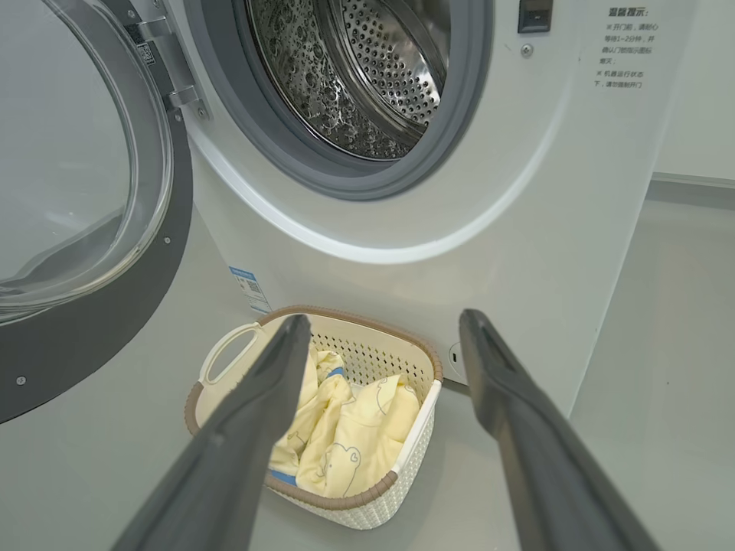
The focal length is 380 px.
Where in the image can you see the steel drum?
(356, 77)

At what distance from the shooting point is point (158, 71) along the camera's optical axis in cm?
41.7

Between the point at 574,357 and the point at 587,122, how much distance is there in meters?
0.241

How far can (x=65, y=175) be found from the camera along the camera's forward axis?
398 mm

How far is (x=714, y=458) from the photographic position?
0.417 meters

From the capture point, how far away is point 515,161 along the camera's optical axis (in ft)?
1.006

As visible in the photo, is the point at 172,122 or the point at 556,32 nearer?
the point at 556,32

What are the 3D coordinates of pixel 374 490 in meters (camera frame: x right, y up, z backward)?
(0.005, -0.182, -0.322)

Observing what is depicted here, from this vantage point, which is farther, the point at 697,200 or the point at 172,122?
the point at 697,200

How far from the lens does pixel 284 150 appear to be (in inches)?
17.67

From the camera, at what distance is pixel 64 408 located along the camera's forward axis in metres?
0.657

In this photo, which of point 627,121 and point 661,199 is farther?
point 661,199

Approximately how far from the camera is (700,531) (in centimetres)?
36.8

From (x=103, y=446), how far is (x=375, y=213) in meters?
0.547

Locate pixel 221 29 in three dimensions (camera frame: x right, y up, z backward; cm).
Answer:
(-15.3, 25.9, -39.9)

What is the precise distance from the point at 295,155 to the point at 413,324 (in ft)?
0.833

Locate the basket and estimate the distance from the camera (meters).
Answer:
(356, 501), 0.323 meters

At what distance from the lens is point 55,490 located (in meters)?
0.542

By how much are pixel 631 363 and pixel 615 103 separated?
1.454ft
